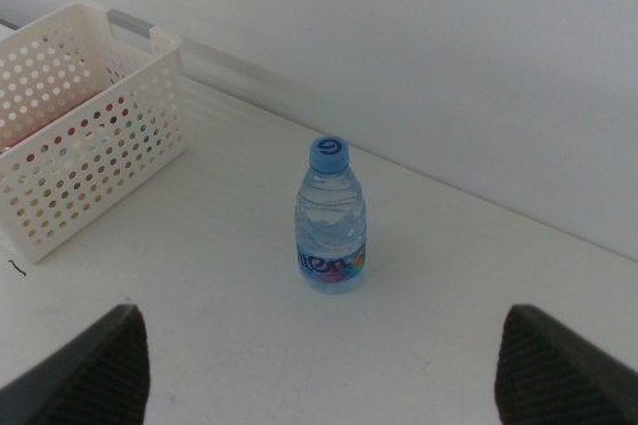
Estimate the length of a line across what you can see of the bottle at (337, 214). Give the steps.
Actual span ≈ 5.7 cm
Opposite edges: (295, 214), (365, 214)
Span in pixels = 365 − 295 = 70 px
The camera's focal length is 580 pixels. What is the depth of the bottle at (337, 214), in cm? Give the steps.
Distance = focal length × actual span ÷ span in pixels = 580 × 5.7 ÷ 70 = 47.2 cm
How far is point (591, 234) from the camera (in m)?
0.596
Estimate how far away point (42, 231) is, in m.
0.572
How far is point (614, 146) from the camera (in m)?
0.515
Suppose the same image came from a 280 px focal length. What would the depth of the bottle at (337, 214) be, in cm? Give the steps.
Distance = focal length × actual span ÷ span in pixels = 280 × 5.7 ÷ 70 = 22.8 cm
